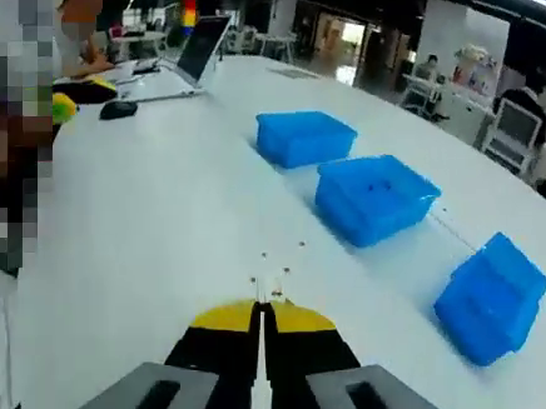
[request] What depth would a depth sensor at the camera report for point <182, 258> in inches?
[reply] Somewhere near 10.9 inches.
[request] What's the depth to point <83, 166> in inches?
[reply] 14.9 inches from the camera.
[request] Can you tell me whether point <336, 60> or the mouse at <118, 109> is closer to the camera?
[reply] The mouse at <118, 109>.
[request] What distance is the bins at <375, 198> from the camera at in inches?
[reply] 16.4 inches or so.
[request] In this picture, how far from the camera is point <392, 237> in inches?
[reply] Its depth is about 13.8 inches.
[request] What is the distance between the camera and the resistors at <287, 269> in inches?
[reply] 11.3 inches or so.
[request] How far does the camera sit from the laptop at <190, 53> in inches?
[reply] It's about 32.5 inches away.
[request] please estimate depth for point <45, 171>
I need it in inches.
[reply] It's roughly 13.7 inches from the lens.
